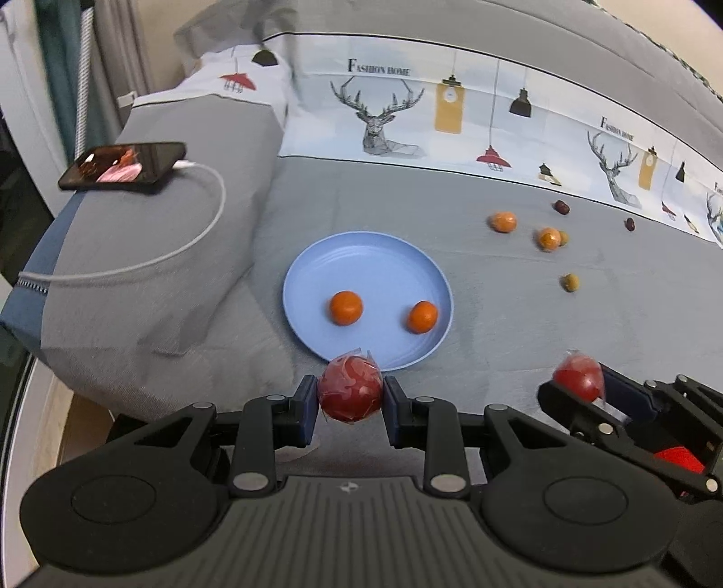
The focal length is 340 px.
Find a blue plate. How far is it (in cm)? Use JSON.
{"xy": [316, 267], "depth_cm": 42.1}
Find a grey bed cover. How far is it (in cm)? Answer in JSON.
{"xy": [610, 317], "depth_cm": 41.6}
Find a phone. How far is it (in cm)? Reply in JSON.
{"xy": [124, 168], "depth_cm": 27.6}
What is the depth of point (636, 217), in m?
0.578
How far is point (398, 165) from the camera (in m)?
0.585
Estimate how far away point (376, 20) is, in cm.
48.5
